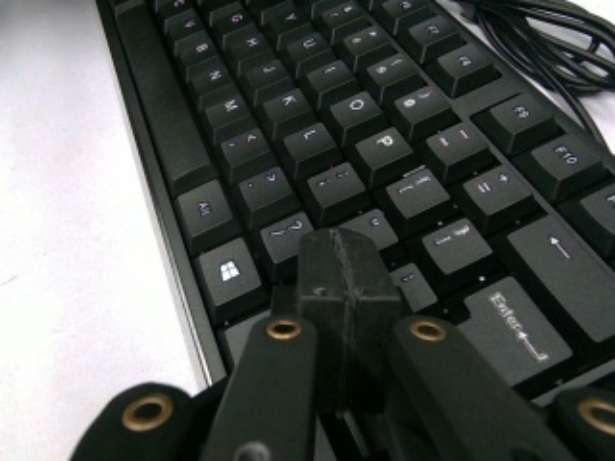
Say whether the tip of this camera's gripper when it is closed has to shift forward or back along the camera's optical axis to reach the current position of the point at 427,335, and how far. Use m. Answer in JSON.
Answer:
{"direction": "back", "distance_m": 0.043}

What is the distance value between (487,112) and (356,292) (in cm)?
8.7

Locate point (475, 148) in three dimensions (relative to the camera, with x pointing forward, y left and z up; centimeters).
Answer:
(12.4, -4.9, 2.4)

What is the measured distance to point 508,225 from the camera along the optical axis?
115 mm

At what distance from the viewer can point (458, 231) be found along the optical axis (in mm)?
112

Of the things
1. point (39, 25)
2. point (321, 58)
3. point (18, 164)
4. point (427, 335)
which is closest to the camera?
point (427, 335)

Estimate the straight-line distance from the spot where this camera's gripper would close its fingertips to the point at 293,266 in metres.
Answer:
0.01

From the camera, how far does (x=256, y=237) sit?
12.4 centimetres

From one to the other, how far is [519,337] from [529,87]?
0.273 ft

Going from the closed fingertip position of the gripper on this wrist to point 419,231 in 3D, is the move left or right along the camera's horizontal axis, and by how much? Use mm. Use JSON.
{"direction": "right", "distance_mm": 27}

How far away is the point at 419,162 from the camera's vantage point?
0.420 ft

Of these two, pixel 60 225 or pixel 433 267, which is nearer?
pixel 433 267

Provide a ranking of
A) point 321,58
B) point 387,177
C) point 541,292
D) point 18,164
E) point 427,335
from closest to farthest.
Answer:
point 427,335, point 541,292, point 387,177, point 321,58, point 18,164

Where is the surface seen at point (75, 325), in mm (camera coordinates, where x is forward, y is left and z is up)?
(134, 77, -32)

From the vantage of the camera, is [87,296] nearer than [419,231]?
No

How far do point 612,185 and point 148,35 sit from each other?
0.18 m

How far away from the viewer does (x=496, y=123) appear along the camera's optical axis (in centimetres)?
12.7

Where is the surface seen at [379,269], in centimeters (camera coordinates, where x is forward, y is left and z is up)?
(8.1, -1.4, -0.8)

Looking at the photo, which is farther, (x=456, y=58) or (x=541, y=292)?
(x=456, y=58)

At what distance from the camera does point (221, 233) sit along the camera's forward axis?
0.408 ft

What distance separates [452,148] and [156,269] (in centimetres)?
10.3

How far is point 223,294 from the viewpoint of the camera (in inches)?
4.49

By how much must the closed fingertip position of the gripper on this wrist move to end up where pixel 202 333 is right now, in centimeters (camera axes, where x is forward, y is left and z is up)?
(0.1, 3.3, -2.0)

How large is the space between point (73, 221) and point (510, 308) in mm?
150

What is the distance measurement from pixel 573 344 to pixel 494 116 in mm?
68

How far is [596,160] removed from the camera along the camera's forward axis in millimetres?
116

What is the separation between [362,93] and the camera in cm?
14.1
